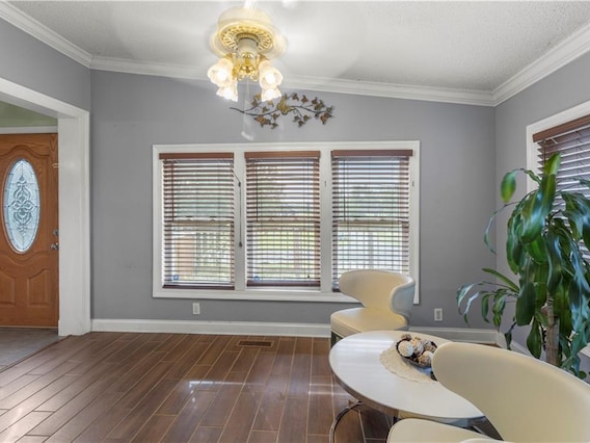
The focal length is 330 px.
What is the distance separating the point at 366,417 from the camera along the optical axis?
2078 millimetres

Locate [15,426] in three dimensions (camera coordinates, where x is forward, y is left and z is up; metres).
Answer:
(1.97, 1.69, -1.24)

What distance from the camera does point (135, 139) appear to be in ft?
11.5

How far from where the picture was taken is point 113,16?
101 inches

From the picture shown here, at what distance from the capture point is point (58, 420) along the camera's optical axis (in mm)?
2039

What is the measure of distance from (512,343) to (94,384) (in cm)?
358

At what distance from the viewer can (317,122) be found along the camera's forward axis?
3.39m

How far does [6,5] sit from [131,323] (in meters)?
2.96

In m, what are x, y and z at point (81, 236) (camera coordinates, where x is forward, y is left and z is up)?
(3.40, 2.22, -0.16)

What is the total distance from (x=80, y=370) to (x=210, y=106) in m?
2.69

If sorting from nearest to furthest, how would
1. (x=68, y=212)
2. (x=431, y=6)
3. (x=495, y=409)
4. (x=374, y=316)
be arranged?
(x=495, y=409) → (x=431, y=6) → (x=374, y=316) → (x=68, y=212)

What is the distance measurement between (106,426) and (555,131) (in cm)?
359

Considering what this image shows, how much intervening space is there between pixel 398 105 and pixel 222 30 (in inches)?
82.0

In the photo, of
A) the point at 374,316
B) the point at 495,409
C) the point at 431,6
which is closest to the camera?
the point at 495,409

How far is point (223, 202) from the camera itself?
3490 millimetres

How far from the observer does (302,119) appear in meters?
3.39

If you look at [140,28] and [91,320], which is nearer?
[140,28]

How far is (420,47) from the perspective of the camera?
255 cm

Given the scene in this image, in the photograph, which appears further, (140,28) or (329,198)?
(329,198)

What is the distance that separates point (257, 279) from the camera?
3.52 metres

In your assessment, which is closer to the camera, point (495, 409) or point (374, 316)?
point (495, 409)

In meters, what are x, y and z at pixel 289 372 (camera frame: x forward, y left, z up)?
(2.67, 0.05, -1.22)

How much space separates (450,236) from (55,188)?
4.19 m
